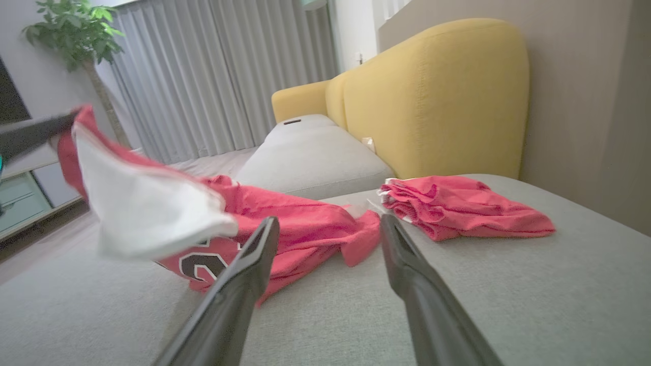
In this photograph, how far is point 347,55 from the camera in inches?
107.38

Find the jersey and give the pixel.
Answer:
(285, 219)

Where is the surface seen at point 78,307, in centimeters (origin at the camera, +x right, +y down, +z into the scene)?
(-32.4, 13.7, 31.3)

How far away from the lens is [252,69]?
11.264 feet

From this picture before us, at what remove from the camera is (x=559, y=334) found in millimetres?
186

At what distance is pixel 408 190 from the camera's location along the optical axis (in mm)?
343

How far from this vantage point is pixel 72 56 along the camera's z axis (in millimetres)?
2455

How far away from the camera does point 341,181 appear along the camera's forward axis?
0.711 metres

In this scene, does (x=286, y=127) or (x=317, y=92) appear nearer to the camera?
(x=286, y=127)

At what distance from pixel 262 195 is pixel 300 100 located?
271.2 cm

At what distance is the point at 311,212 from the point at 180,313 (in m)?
0.182

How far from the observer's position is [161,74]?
11.018 ft

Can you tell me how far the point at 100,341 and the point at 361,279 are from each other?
28.4 cm

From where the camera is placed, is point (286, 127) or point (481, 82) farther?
point (286, 127)

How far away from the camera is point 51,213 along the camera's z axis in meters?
1.844

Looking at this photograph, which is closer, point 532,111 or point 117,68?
point 532,111

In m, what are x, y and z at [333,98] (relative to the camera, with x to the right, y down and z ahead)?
(0.062, -0.836, 1.994)

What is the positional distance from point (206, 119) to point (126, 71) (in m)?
1.185
